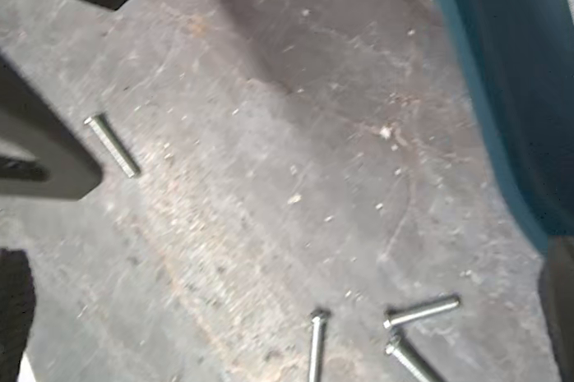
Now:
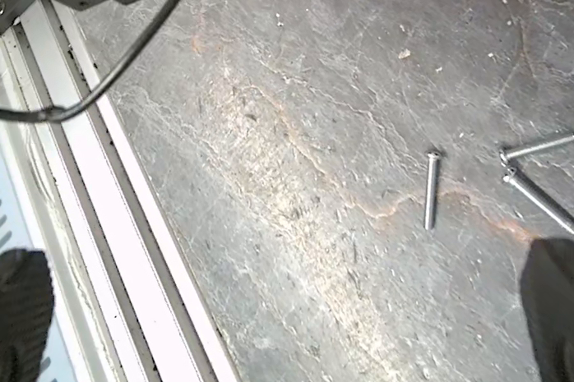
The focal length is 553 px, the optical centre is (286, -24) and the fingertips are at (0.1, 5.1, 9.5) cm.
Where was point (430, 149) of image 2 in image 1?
[316, 308]
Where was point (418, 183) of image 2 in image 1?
[303, 346]
